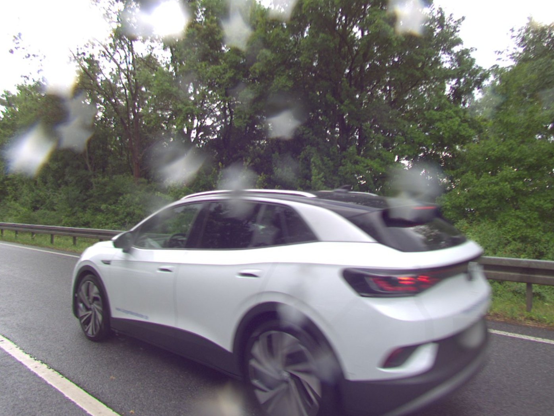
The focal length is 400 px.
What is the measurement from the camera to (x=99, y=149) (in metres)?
25.1

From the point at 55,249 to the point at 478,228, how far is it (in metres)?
14.7

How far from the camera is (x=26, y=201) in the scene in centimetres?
2501

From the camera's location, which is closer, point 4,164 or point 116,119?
point 116,119

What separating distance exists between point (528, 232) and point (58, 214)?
25.1 meters

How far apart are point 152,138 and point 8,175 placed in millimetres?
14362

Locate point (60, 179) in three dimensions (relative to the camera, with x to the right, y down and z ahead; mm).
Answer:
(-13553, -1771, 24524)

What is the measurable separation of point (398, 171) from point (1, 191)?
31.1 m

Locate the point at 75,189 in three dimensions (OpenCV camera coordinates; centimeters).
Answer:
(-1135, -104, 2206)

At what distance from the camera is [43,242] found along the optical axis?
1684 centimetres

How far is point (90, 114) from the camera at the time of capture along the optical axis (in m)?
23.9

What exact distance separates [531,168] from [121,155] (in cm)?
2439

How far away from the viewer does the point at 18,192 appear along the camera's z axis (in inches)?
1185

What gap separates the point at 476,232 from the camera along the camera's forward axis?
6.65ft

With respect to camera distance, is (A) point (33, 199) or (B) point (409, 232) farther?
(A) point (33, 199)

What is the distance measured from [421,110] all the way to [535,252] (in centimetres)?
1315

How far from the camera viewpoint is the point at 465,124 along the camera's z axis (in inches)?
458

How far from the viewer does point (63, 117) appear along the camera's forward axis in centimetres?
2163

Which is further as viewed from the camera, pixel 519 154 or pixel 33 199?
pixel 33 199

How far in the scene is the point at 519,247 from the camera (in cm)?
189

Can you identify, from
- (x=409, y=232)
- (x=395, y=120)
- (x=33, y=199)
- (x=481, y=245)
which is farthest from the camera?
(x=33, y=199)

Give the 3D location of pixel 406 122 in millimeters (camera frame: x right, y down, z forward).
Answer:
(3759, -2437, 11645)

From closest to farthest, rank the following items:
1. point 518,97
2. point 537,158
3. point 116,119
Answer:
point 537,158 → point 518,97 → point 116,119
